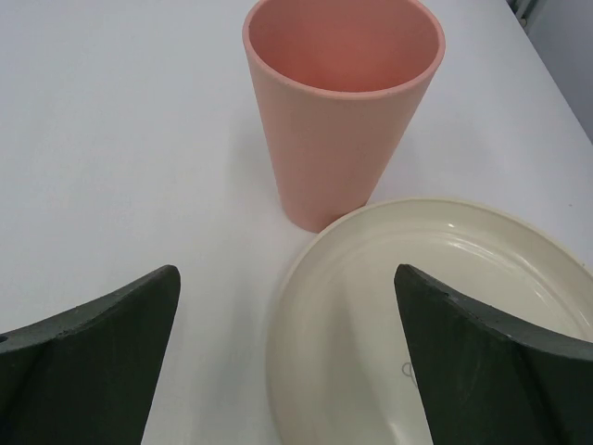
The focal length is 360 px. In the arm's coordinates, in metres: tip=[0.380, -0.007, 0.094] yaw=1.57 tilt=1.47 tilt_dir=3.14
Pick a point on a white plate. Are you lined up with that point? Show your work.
White plate: pixel (343, 388)
Going straight down, the gripper lands at: (289, 334)
Gap right in the image: about 0.030 m
Gap up in the image: about -0.030 m
Image right, in the arm's axes = (cos(yaw), sin(yaw)) = (cos(1.57), sin(1.57)) = (0.001, 1.000)
Image up, in the arm's axes = (-sin(yaw), cos(yaw)) = (-1.000, 0.001)
Move = gap right * image right + gap up * image up = 0.030 * (0.001, 1.000) + (-0.030) * (-1.000, 0.001) = (0.030, 0.030) m
New position = tip + move = (0.380, -0.007) + (0.030, 0.030) = (0.410, 0.023) m
Length of the move = sqrt(0.030^2 + 0.030^2) = 0.042 m
Lined up (within 0.02 m)? 0.042 >= 0.02, so no
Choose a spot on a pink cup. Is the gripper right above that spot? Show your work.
Pink cup: pixel (343, 69)
Going straight down, the gripper lands at: (289, 334)
Gap right in the image: about 0.032 m
Gap up in the image: about 0.127 m
Image right, in the arm's axes = (cos(yaw), sin(yaw)) = (cos(1.57), sin(1.57)) = (0.001, 1.000)
Image up, in the arm's axes = (-sin(yaw), cos(yaw)) = (-1.000, 0.001)
Move = gap right * image right + gap up * image up = 0.032 * (0.001, 1.000) + 0.127 * (-1.000, 0.001) = (-0.127, 0.032) m
New position = tip + move = (0.380, -0.007) + (-0.127, 0.032) = (0.253, 0.025) m
Length of the move = sqrt((-0.127)^2 + 0.032^2) = 0.131 m
Lined up (within 0.02 m)? 0.131 >= 0.02, so no
